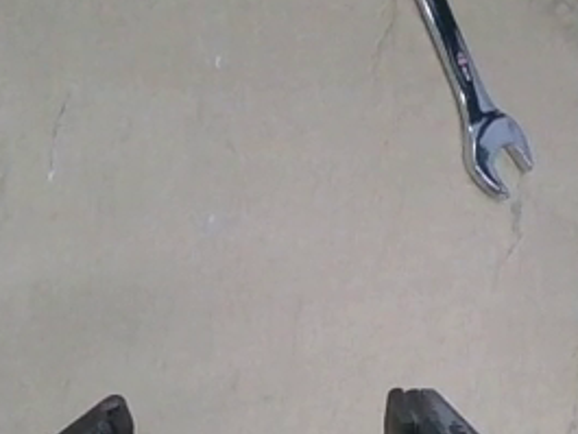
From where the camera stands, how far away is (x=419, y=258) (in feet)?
1.214

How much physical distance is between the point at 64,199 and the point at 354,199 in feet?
0.371

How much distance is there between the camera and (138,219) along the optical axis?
1.008 ft

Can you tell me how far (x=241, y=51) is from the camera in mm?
341

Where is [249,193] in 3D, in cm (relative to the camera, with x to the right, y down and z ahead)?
(-1.4, -0.8, 33.1)

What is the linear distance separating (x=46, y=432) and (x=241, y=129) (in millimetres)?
123

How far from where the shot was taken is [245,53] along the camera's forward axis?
0.341 metres

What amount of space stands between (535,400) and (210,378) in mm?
155

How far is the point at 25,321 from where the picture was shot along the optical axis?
0.281 metres

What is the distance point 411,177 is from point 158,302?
123 mm

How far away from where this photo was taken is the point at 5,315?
278 mm

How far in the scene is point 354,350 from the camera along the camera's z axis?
13.55 inches

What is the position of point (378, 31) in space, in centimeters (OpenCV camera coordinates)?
(3.6, -7.4, 37.8)

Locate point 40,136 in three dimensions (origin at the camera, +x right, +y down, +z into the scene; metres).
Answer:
(-0.077, -0.025, 0.293)

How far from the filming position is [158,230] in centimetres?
31.0

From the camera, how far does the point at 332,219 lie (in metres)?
0.350

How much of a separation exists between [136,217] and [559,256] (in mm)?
203
